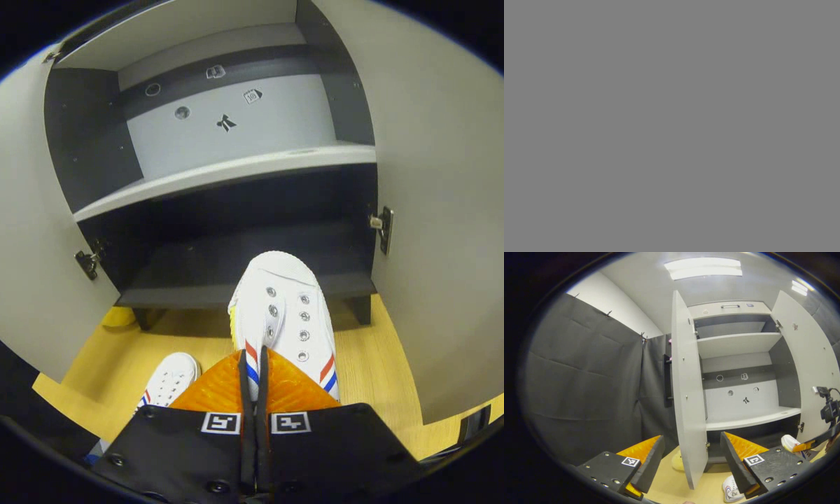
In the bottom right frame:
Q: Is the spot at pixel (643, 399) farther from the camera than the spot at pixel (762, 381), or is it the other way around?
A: spot at pixel (643, 399)
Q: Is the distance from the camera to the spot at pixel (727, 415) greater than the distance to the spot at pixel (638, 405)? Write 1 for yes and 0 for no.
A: 0
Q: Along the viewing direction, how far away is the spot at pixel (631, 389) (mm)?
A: 959
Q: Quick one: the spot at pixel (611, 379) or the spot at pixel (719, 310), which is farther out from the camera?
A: spot at pixel (611, 379)
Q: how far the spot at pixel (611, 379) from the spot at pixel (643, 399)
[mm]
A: 398
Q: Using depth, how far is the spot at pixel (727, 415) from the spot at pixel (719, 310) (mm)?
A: 767
